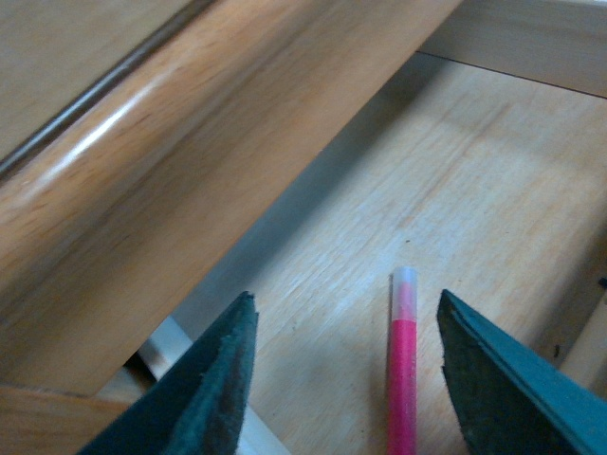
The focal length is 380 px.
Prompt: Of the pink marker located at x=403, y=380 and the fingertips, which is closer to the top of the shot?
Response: the fingertips

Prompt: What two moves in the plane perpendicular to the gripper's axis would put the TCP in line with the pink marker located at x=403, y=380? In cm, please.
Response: 5.2 centimetres to the right, 12.2 centimetres down

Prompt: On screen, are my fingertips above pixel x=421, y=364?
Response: yes

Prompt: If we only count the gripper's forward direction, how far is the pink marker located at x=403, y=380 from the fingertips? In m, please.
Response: around 0.075 metres

